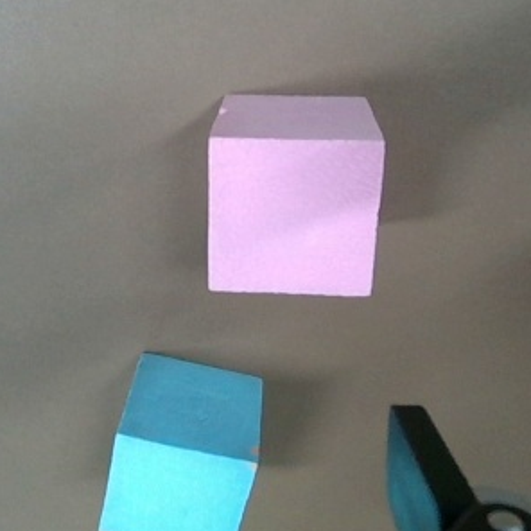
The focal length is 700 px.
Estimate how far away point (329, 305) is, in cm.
32.8
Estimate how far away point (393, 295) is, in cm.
32.3
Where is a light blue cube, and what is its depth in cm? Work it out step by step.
Position in the image: (183, 460)
Edge pixels: (115, 441), (255, 471)
Size in the image = sqrt((255 - 115)^2 + (471 - 441)^2) = 143 px
Real size ≈ 6.1 cm
Depth = focal length * real size / size in the image = 700 * 6.1 / 143 = 29.9 cm
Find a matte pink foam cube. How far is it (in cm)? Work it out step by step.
Position in the image: (296, 160)
Edge pixels: (211, 193), (380, 197)
Size in the image = sqrt((380 - 211)^2 + (197 - 193)^2) = 169 px
Real size ≈ 5.8 cm
Depth = focal length * real size / size in the image = 700 * 5.8 / 169 = 24.0 cm
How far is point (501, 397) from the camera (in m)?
0.339
